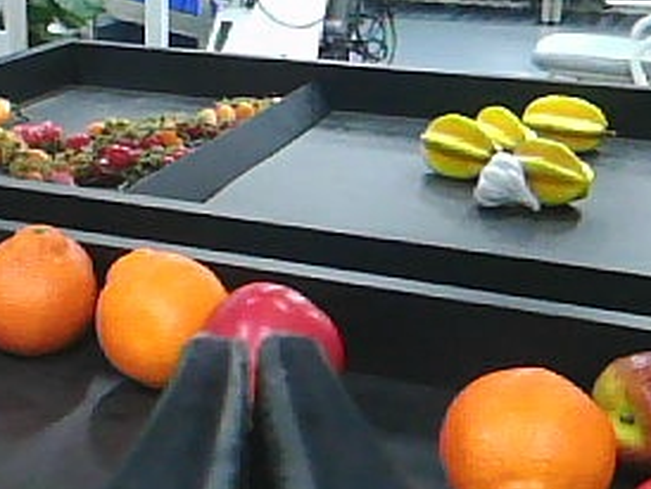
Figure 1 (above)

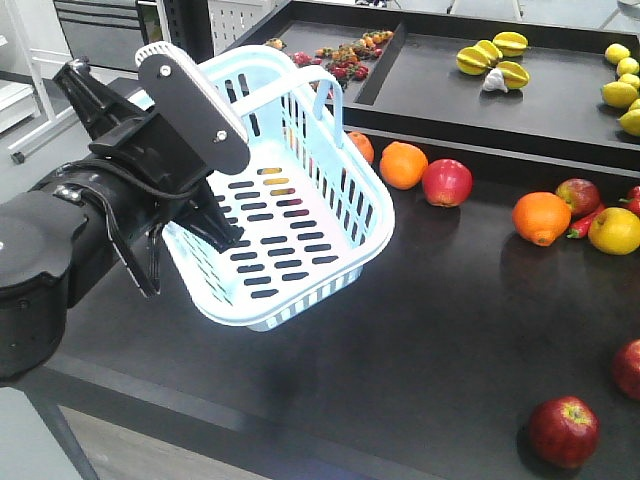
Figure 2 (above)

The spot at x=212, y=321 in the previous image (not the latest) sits 0.777 metres from the camera.
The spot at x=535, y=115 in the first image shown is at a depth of 1.489 metres.
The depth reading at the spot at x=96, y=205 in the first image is 1.019 metres.
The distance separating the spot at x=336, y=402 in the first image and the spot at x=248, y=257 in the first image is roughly 0.895 metres.
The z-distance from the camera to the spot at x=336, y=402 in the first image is 0.102 metres.
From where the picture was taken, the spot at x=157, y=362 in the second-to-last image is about 0.803 metres away.
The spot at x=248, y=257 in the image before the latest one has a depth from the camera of 0.995 metres.
